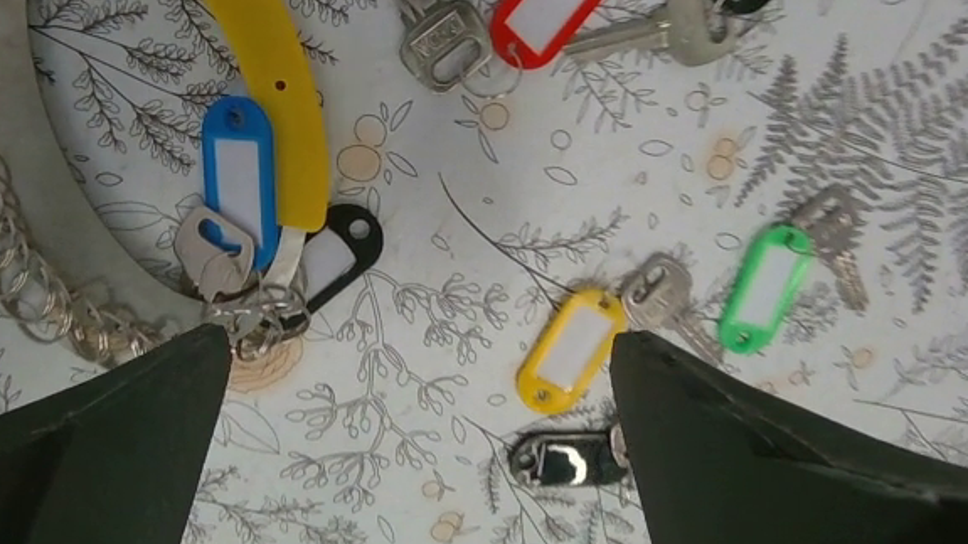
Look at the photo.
### If a horizontal line swept down the image from its top edge, which would it touch first, the yellow-tagged key at 558,371 or the blue-tagged key at 236,130?
the blue-tagged key

### Measuring horizontal pixel position from the image's left edge, is the blue-tagged key at 236,130 farther from that edge than the green-tagged key at 778,256?
no

### For someone standing opposite the camera and facing it, is the blue-tagged key at 236,130 to their right or left of the green-tagged key at 778,256?
right

